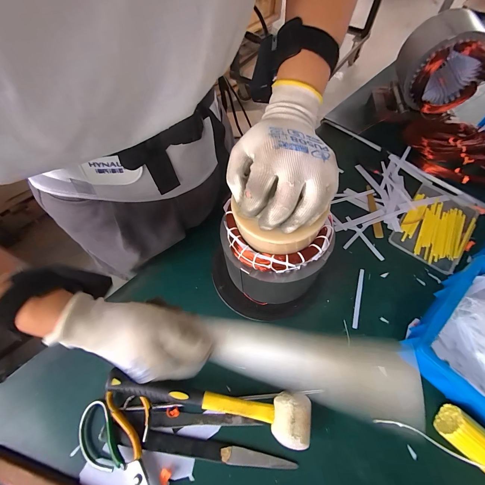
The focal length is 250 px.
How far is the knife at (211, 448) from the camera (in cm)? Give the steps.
Edge pixels: (147, 439), (298, 465)
Real size across the view ≈ 20.6 cm
Size in pixels = √((298 - 147)² + (465 - 439)²) = 153 px
Distance = focal length · real size / size in pixels = 250 · 20.6 / 153 = 33.7 cm
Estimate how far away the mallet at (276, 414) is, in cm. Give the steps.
Edge pixels: (105, 388), (311, 414)
Real size across the view ≈ 29.3 cm
Size in pixels = √((311 - 105)² + (414 - 388)²) = 208 px
Distance = focal length · real size / size in pixels = 250 · 29.3 / 208 = 35.2 cm
